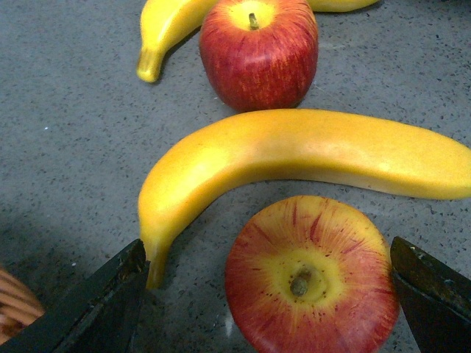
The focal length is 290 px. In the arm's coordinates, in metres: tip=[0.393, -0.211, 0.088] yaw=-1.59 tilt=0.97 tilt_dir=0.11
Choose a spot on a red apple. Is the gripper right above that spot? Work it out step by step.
Red apple: pixel (313, 275)
Spot straight below the gripper: (263, 249)
Offset right in the picture ≈ 0.018 m
Offset up in the picture ≈ -0.009 m
Picture right, in the arm's axes = (cos(yaw), sin(yaw)) = (cos(-1.59), sin(-1.59)) = (-0.019, -1.000)
Picture up, in the arm's axes = (-sin(yaw), cos(yaw)) = (1.000, -0.019)
Move = offset right × picture right + offset up × picture up = 0.018 × (-0.019, -1.000) + (-0.009) × (1.000, -0.019) = (-0.009, -0.018) m
Goal = tip + move = (0.393, -0.211) + (-0.009, -0.018) = (0.384, -0.229) m
Length of the move = √((-0.009)² + (-0.018)²) = 0.02012 m
Lined up (within 0.02 m)? 0.02012 ≥ 0.02, so no
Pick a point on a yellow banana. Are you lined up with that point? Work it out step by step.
Yellow banana: pixel (294, 158)
Spot straight below the gripper: (263, 249)
Offset right in the picture ≈ 0.015 m
Offset up in the picture ≈ 0.050 m
Picture right, in the arm's axes = (cos(yaw), sin(yaw)) = (cos(-1.59), sin(-1.59)) = (-0.019, -1.000)
Picture up, in the arm's axes = (-sin(yaw), cos(yaw)) = (1.000, -0.019)
Move = offset right × picture right + offset up × picture up = 0.015 × (-0.019, -1.000) + 0.050 × (1.000, -0.019) = (0.050, -0.016) m
Goal = tip + move = (0.393, -0.211) + (0.050, -0.016) = (0.443, -0.227) m
Length of the move = √(0.050² + (-0.016)²) = 0.052 m
Lined up (within 0.02 m)? 0.052 ≥ 0.02, so no
